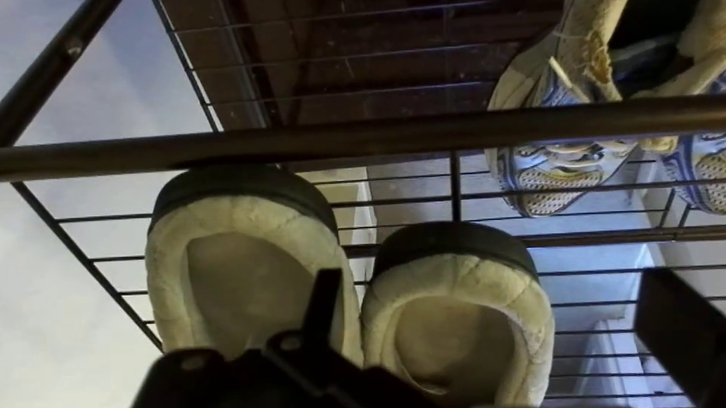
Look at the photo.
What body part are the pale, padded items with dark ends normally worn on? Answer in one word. Feet
Which one is deeper in the image, the point at (356, 143) or the spot at pixel (281, 292)? The spot at pixel (281, 292).
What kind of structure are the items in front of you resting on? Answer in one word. Rack
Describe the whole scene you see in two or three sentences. A pair of pale, padded slippers with dark ends sits on a dark metal wire rack. To the upper right is a worn pair of white and blue sneakers. Dark gripper parts show along the bottom and right edge of the view.
the depth at the spot at pixel (577, 160) (mm)? 365 mm.
Check whether the spot at pixel (54, 392) lies at a greater depth than the spot at pixel (610, 31). Return a boolean. True
